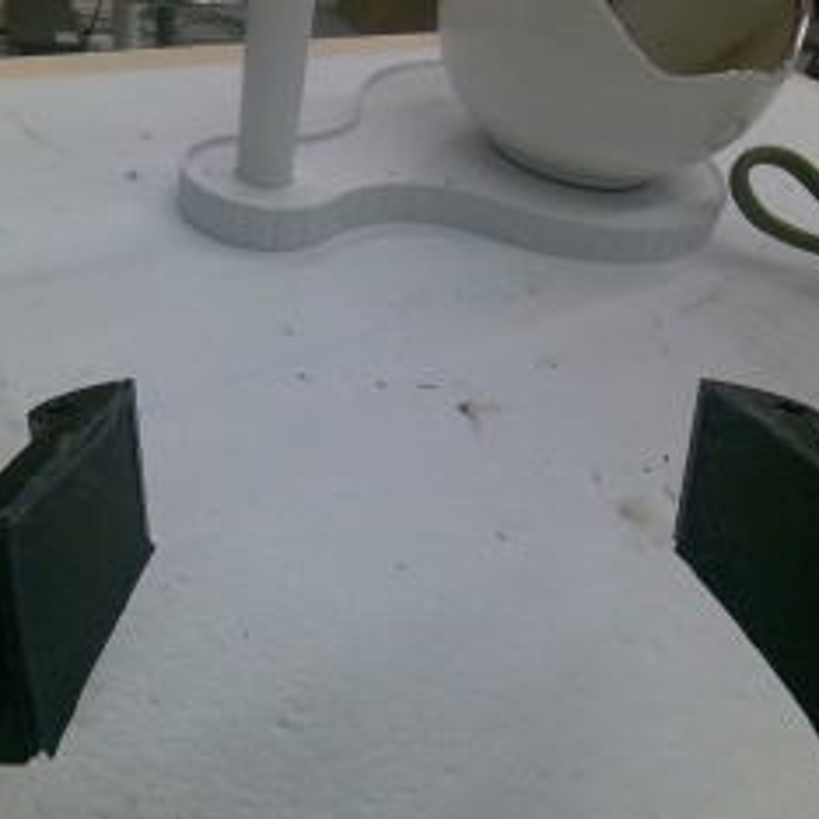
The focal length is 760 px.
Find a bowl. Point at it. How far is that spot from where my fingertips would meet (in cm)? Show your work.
Where the fingertips would meet: pixel (411, 470), depth ≈ 11.4 cm
Bowl: pixel (610, 89), depth ≈ 25.8 cm
Ahead = object depth - fingertip depth = 25.8 - 11.4 = 14.4 cm
Right of the fingertips ≈ 8.0 cm
Down from the fingertips ≈ -12.0 cm
Straight-line distance = sqrt(ahead^2 + right^2 + down^2) = sqrt(14.4^2 + 8.0^2 + (-12.0)^2) = 20.4 cm
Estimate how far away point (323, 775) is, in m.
0.137
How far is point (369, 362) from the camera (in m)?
0.224
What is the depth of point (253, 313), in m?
0.233
